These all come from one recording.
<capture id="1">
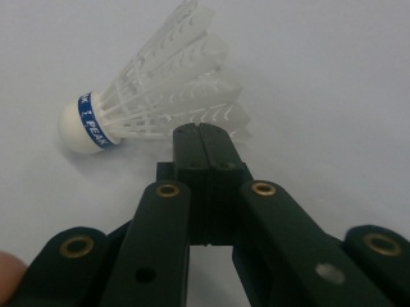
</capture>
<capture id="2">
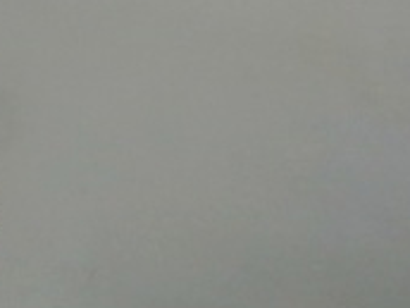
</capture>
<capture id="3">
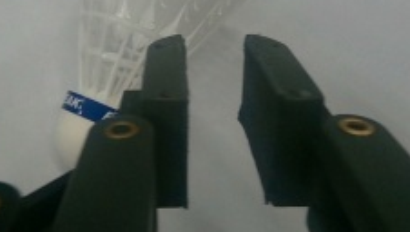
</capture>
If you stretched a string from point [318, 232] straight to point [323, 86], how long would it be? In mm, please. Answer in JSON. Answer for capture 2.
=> {"estimate_mm": 95}
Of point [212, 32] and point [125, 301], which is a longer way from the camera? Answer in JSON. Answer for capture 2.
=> {"estimate": "point [212, 32]"}
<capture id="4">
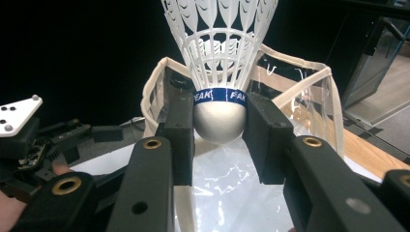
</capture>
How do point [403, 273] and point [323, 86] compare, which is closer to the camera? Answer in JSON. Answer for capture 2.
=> {"estimate": "point [403, 273]"}
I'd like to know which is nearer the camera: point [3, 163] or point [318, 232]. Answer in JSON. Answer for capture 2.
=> {"estimate": "point [318, 232]"}
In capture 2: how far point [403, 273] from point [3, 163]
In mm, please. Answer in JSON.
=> {"estimate_mm": 171}
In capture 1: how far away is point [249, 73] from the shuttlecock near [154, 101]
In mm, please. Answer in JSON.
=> {"estimate_mm": 75}
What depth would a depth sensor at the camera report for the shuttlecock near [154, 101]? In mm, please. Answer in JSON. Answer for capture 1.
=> {"estimate_mm": 107}
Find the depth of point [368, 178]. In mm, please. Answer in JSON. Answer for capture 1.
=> {"estimate_mm": 134}
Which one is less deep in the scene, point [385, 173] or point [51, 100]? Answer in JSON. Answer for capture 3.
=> {"estimate": "point [385, 173]"}
